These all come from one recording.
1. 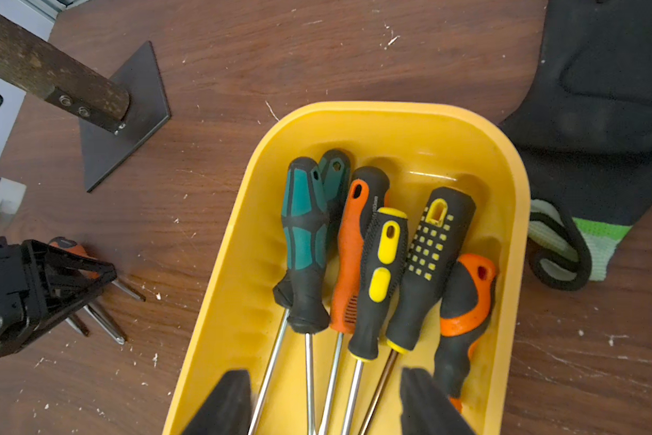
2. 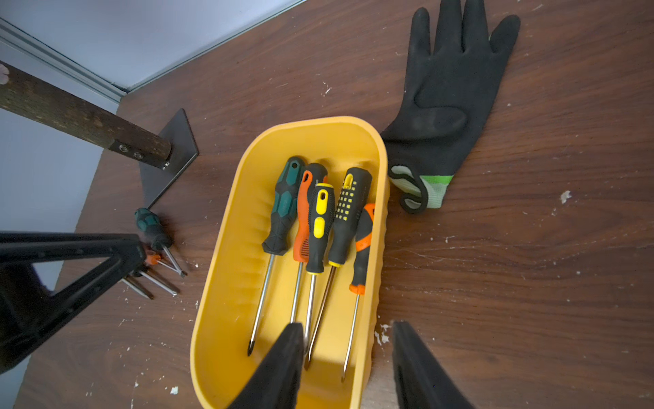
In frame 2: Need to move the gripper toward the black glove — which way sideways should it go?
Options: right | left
right
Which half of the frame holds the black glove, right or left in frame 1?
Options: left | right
right
